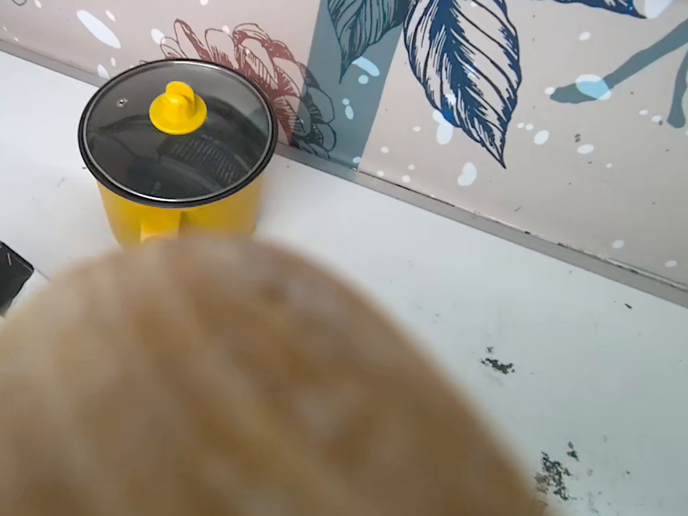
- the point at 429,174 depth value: 599 mm
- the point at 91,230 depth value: 456 mm
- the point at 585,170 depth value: 557 mm
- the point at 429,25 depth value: 482 mm
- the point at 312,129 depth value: 591 mm
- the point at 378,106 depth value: 552 mm
